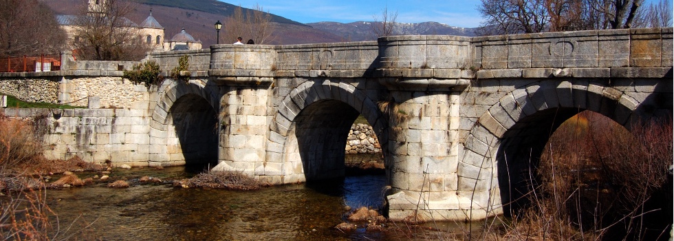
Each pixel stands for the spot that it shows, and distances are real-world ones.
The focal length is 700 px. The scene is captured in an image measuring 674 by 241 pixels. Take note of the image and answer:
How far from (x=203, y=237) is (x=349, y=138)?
11.9 m

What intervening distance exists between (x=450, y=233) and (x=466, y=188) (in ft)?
6.65

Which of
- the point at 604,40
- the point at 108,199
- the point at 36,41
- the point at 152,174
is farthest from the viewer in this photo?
the point at 36,41

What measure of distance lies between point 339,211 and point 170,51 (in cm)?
811

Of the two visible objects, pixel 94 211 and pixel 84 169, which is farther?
pixel 84 169

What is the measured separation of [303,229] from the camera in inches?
485

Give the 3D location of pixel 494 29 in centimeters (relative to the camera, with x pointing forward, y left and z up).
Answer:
(2838, -637, 368)

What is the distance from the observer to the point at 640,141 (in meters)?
9.05

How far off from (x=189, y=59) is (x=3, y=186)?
883 cm

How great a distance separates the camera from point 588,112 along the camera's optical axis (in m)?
18.4

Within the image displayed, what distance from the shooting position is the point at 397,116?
12.5 m

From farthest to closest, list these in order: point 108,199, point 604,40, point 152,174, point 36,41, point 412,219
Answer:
1. point 36,41
2. point 152,174
3. point 108,199
4. point 412,219
5. point 604,40

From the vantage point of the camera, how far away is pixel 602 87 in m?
10.3

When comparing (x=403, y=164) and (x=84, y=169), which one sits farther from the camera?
(x=84, y=169)

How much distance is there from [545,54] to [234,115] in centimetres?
785

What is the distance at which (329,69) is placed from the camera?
47.4 ft

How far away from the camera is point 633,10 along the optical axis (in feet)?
63.2

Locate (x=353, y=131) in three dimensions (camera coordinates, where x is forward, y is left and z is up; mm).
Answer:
(23406, -538, -378)

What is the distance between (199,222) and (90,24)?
24313mm

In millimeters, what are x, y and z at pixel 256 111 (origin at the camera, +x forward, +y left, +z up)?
(16219, 1847, 214)

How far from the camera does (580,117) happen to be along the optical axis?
1834cm

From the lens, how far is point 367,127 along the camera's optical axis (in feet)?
77.5

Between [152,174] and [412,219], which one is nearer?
[412,219]
